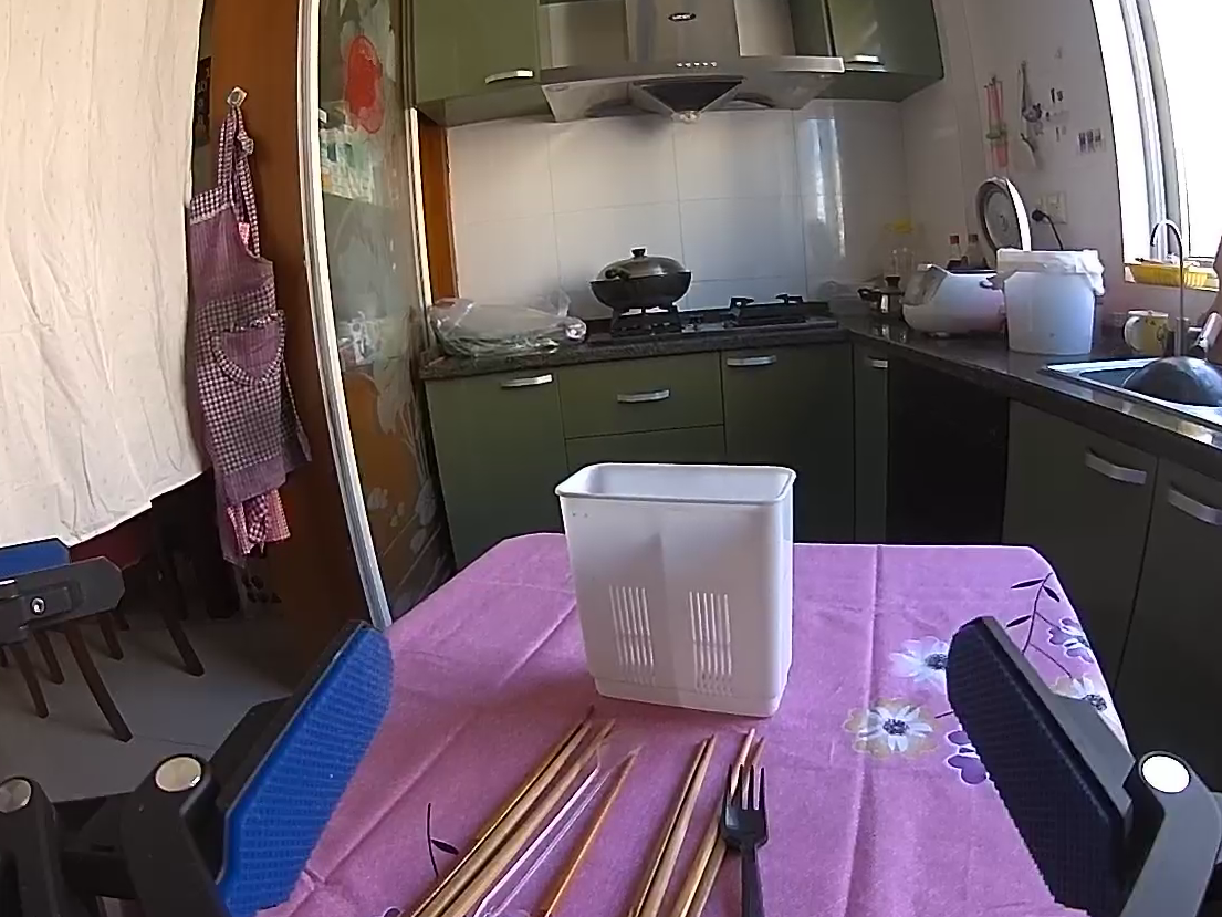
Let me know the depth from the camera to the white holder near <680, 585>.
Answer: about 0.413 m
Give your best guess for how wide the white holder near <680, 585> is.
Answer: about 0.142 m
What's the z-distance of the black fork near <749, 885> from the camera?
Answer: about 0.286 m
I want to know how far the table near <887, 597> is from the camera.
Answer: about 0.565 m
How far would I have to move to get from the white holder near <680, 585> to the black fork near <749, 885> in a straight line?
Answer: about 0.186 m
